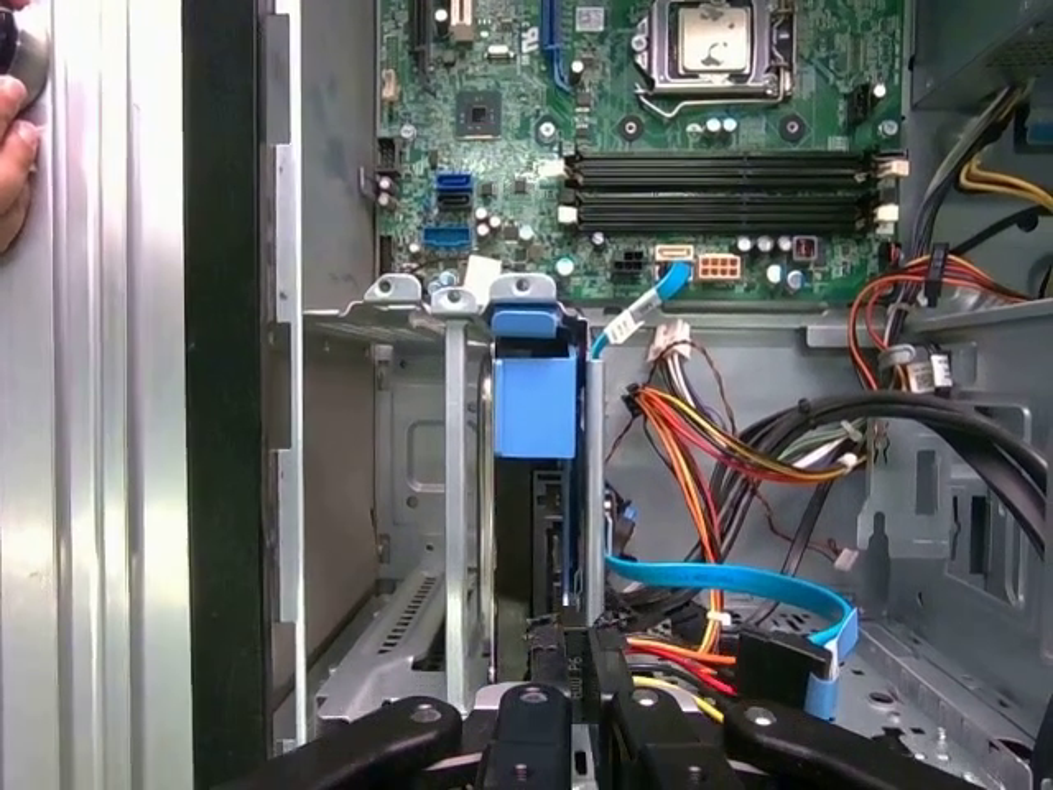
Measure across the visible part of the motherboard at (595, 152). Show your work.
Real size ≈ 23.7 cm
Edges: (377, 152), (897, 152)
Size in the image = 897 - 377 = 520 px
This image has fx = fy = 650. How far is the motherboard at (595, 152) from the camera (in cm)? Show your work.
Distance from the camera = focal length · real size / size in the image = 650 · 23.7 / 520 = 29.6 cm
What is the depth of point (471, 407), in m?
0.18
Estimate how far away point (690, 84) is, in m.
0.30
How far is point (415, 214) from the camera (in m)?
0.31
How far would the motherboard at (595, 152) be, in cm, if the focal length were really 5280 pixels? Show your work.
Distance from the camera = focal length · real size / size in the image = 5280 · 23.7 / 520 = 240.6 cm
